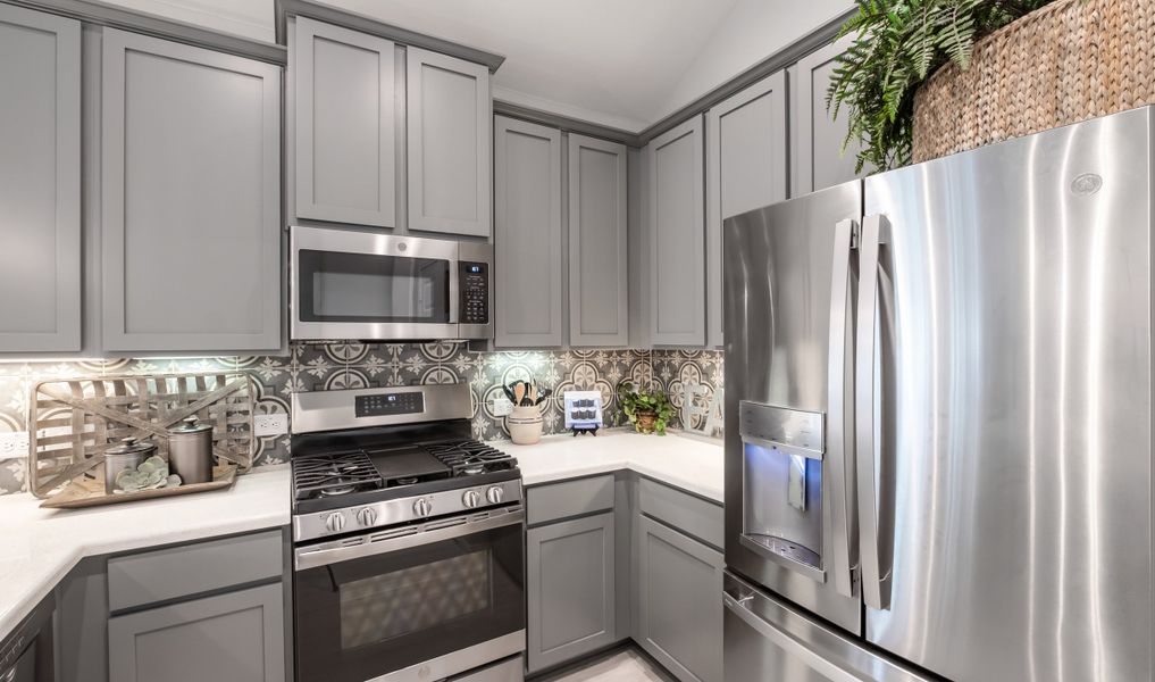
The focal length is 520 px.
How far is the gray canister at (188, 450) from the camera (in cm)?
178.0
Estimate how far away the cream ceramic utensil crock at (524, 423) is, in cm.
254.9
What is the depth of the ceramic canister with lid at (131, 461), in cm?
166.9
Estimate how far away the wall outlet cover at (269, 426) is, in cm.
211.1
